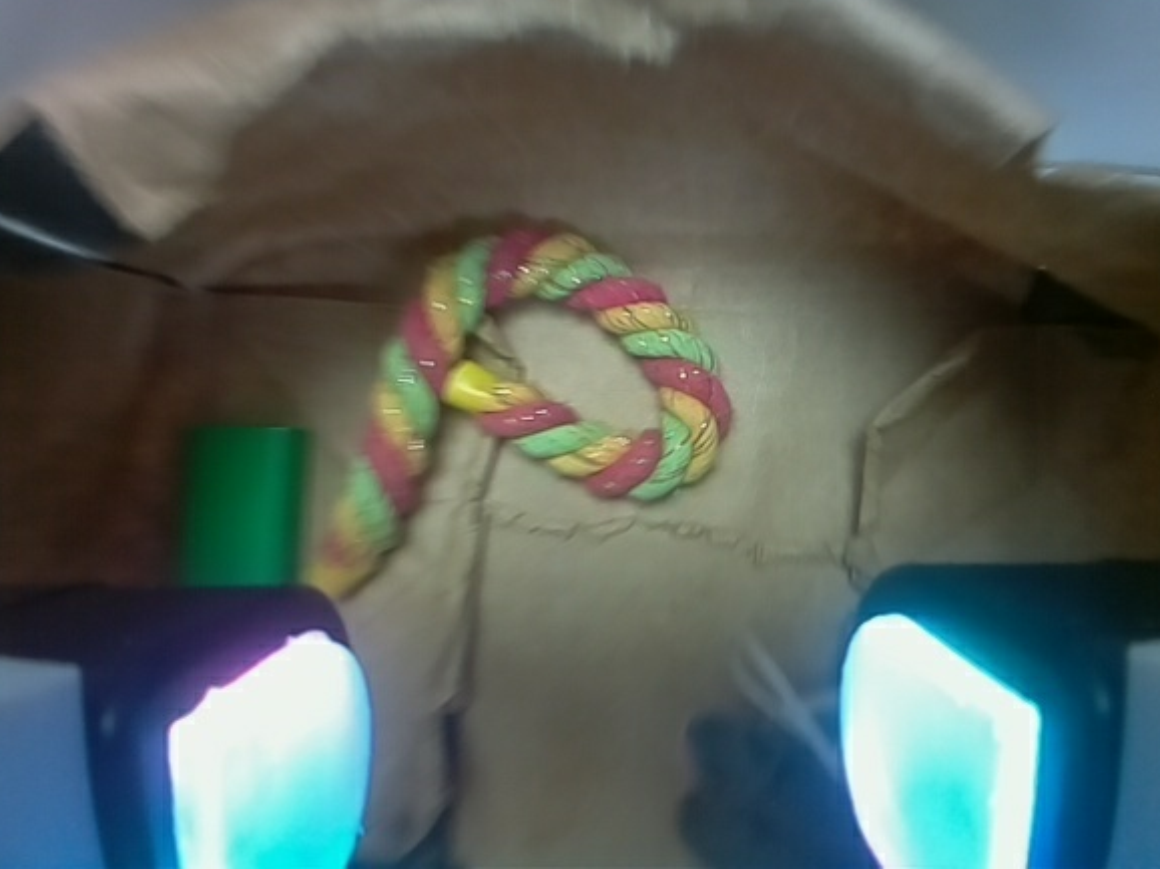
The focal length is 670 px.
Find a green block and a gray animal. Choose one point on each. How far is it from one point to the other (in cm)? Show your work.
Green block: pixel (243, 504), depth ≈ 17.8 cm
Gray animal: pixel (763, 789), depth ≈ 16.9 cm
Difference across the image ≈ 15.9 cm
Depth difference = 17.8 − 16.9 = 0.9 cm
Total distance = √(difference across the image² + depth difference²) = √(15.9² + 0.9²) = 15.9 cm
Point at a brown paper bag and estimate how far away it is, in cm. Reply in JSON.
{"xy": [633, 147], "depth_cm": 15.2}
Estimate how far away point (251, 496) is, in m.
0.178
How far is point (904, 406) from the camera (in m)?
0.175
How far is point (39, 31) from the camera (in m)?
0.193
